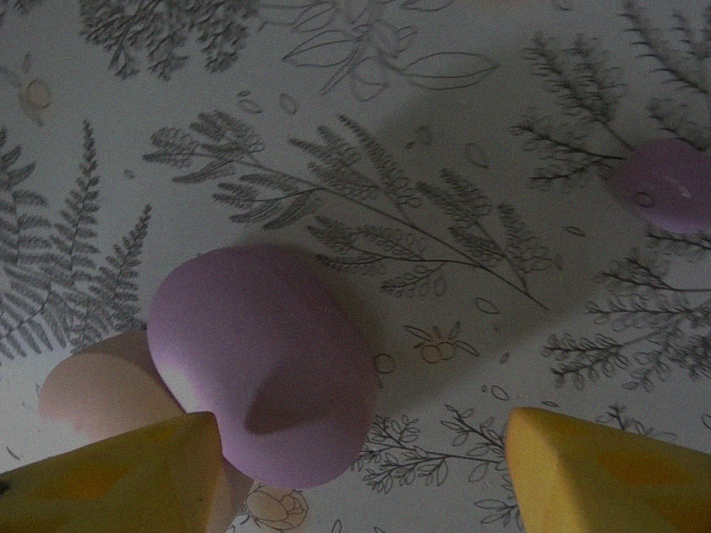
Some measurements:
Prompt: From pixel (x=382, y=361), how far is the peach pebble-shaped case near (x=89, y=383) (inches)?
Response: 2.9

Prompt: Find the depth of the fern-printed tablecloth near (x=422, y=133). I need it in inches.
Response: 4.1

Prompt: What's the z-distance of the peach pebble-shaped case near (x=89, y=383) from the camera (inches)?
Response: 4.2

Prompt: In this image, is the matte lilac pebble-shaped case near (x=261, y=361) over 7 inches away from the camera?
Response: no

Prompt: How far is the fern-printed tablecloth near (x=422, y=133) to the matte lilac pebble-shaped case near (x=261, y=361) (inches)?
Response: 2.6

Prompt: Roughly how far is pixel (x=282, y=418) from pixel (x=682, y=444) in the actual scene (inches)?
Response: 3.9

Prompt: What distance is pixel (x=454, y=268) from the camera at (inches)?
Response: 4.3

